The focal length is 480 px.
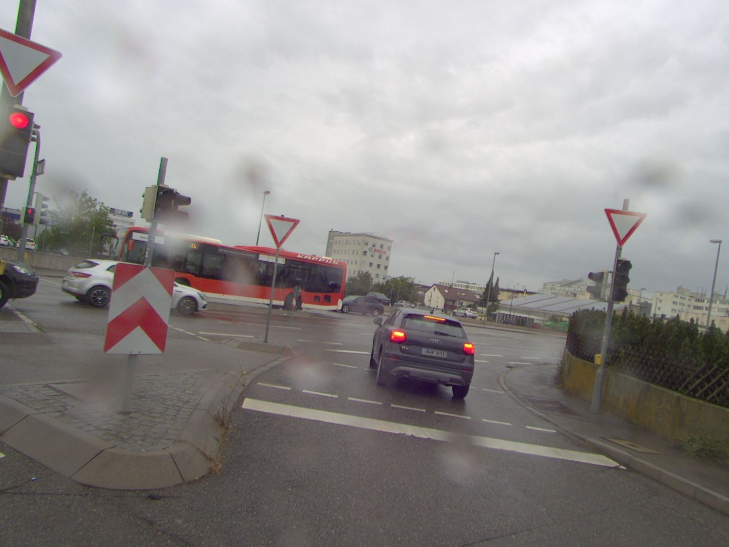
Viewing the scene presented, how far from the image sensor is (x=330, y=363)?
10.8 metres

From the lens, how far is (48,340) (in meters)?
8.24

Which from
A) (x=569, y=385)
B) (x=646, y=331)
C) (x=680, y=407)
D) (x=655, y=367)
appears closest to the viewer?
(x=680, y=407)

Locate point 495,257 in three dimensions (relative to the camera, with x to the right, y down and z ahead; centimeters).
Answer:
(1479, -175, 5355)

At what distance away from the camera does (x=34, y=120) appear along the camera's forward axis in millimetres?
6647

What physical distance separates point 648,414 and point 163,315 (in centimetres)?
815

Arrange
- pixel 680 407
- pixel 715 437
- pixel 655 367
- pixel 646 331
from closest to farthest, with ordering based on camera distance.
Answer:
pixel 715 437, pixel 680 407, pixel 655 367, pixel 646 331

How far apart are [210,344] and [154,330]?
6.83 m

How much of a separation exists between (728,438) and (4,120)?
1056 centimetres

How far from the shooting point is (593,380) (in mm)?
10856

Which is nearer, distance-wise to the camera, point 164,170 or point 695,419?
point 695,419

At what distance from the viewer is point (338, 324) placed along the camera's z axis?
23.1 meters

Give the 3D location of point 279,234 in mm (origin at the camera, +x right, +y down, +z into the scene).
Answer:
(-1952, -858, 11466)

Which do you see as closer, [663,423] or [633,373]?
[663,423]

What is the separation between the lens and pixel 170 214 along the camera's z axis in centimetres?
846

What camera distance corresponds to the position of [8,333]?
7.91 meters

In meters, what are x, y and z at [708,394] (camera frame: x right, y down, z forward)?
(5.50, 1.86, 7.30)

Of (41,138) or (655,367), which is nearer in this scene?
(41,138)

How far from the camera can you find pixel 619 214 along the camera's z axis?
9.54m

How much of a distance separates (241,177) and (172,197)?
114 inches

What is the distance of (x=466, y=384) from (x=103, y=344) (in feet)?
21.2

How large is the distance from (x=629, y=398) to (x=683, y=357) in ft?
5.49

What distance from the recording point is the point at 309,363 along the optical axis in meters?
10.3
